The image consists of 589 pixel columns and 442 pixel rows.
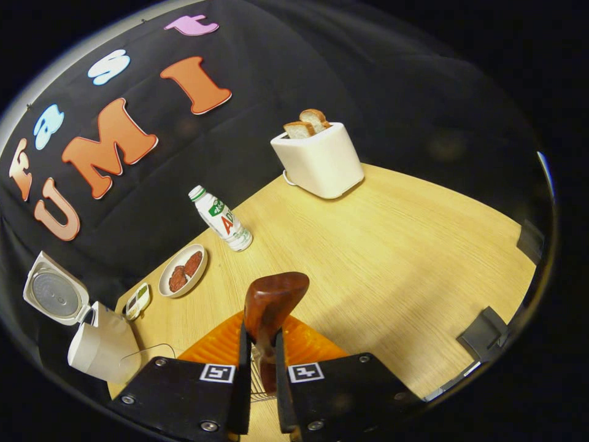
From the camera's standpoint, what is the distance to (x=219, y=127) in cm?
59.1

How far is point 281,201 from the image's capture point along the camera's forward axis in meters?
0.55

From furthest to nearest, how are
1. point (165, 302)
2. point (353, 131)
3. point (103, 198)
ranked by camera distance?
point (353, 131), point (103, 198), point (165, 302)

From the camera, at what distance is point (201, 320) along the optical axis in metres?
0.33

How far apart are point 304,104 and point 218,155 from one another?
42.2 centimetres

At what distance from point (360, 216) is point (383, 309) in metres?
0.20

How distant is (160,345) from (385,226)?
0.57 meters

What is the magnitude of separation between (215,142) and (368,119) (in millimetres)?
661

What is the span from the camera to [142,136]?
0.47m

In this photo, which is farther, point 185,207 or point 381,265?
point 185,207

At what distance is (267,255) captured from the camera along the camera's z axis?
408 millimetres

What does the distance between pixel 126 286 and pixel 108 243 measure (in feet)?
1.03

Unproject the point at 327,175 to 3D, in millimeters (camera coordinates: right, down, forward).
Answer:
(68, -102, 380)

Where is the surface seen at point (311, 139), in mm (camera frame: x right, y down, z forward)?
(37, -167, 333)

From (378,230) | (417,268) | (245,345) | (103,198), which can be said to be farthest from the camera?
(103,198)

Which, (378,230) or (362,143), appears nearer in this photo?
(378,230)

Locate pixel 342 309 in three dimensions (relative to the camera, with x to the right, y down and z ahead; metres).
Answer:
(0.070, 0.134, 0.240)

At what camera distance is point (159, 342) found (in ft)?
1.00

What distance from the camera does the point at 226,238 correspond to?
0.42 metres

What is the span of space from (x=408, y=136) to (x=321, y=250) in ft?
2.24

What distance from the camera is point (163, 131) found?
1.658ft

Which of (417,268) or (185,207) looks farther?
(185,207)

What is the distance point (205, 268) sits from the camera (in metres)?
0.47
